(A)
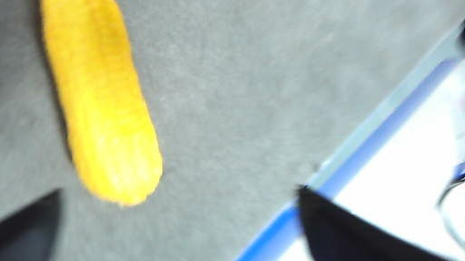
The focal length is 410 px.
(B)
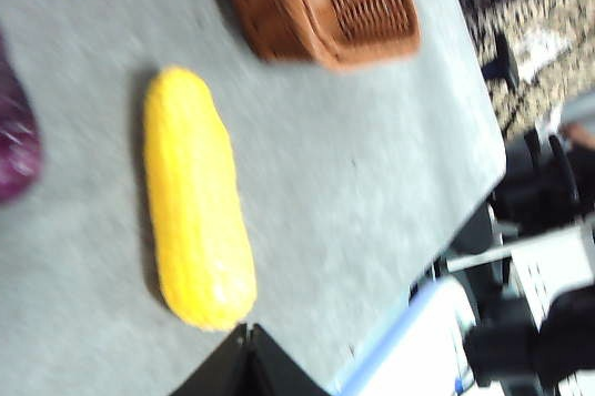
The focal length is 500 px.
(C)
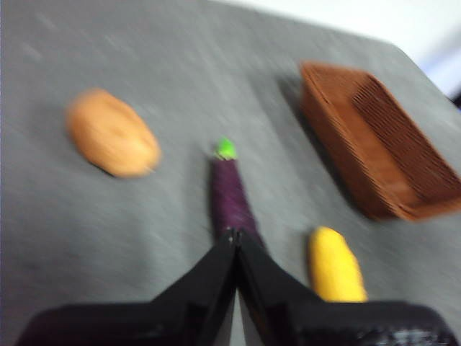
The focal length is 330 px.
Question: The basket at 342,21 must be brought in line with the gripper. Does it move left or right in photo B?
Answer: Left

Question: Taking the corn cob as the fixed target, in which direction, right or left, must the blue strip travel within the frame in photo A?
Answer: Left

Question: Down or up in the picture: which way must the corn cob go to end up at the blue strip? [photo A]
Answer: Down

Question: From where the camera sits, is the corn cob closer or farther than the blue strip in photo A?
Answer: Closer

